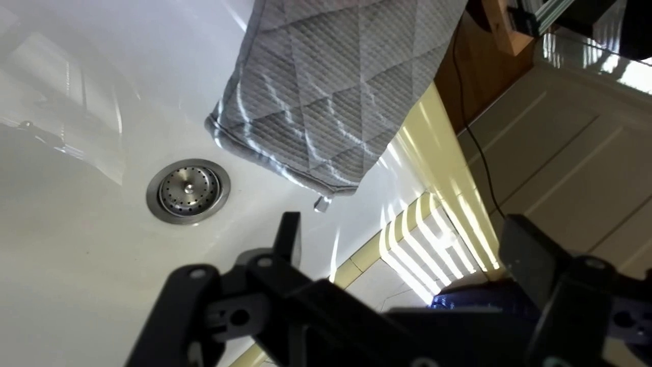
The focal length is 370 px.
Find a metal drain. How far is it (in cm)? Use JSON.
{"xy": [189, 189], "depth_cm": 51.9}
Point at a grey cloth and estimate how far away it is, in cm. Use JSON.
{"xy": [340, 57], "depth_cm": 23.8}
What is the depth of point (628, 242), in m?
1.344
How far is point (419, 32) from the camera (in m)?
0.266
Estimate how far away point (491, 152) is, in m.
1.769
